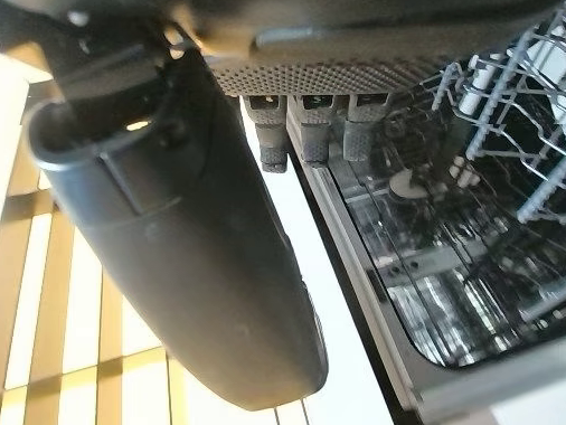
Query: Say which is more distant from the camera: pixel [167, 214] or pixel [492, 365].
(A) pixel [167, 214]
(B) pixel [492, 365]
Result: B
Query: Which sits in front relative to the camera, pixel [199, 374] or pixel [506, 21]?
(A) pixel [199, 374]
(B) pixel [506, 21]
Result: B
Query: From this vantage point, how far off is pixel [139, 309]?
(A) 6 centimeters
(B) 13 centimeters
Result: A
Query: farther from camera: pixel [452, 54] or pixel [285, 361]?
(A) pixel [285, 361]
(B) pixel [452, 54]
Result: A
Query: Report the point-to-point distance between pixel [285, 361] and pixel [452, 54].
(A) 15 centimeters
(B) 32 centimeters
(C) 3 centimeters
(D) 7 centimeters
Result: D
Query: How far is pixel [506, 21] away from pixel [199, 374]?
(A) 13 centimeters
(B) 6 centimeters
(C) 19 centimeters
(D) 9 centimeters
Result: D
